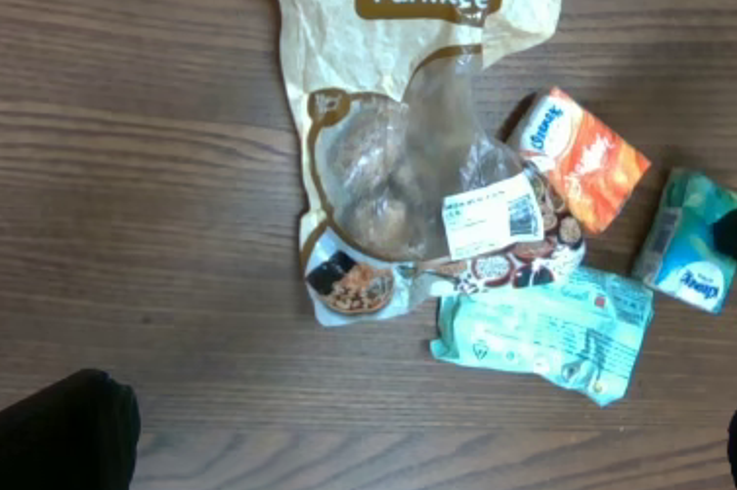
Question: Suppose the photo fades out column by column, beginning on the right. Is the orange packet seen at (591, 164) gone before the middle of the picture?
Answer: yes

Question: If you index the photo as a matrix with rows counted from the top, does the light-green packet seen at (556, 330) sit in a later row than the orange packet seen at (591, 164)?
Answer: yes

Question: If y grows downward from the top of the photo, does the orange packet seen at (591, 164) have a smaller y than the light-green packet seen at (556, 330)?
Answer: yes

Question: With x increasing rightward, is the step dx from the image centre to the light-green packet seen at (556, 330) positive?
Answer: yes

